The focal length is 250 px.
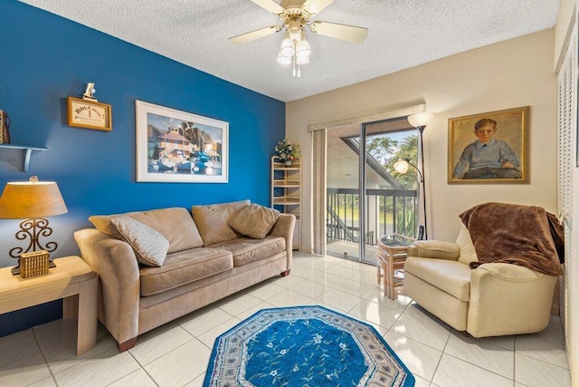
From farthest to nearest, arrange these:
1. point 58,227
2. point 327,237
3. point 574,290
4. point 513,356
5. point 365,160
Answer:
point 327,237 → point 365,160 → point 58,227 → point 513,356 → point 574,290

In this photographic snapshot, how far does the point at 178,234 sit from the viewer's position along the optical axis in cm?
258

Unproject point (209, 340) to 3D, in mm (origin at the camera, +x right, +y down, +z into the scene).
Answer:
(-599, 1097, 1882)

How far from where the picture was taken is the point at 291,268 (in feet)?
11.2

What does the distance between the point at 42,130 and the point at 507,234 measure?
3.95 m

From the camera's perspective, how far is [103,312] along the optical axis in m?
1.87

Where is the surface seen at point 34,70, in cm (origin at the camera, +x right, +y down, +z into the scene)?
(-205, -99, 202)

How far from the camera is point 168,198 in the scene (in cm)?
291

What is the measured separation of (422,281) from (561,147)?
60.4 inches

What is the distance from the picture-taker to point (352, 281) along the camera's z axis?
2973 millimetres

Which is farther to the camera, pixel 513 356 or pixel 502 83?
pixel 502 83

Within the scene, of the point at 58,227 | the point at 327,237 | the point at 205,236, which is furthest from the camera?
the point at 327,237

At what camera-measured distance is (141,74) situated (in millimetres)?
2629

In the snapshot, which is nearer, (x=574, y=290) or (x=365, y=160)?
(x=574, y=290)

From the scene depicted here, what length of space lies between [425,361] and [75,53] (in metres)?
3.67

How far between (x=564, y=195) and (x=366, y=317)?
1770mm

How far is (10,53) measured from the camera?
192 centimetres

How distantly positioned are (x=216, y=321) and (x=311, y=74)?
9.76 feet

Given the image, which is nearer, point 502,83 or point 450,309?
point 450,309

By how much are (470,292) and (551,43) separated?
232cm

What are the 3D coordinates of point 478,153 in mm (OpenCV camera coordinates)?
(1956, -413, 2607)

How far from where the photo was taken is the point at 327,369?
5.16ft

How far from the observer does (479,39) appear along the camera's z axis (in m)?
2.43
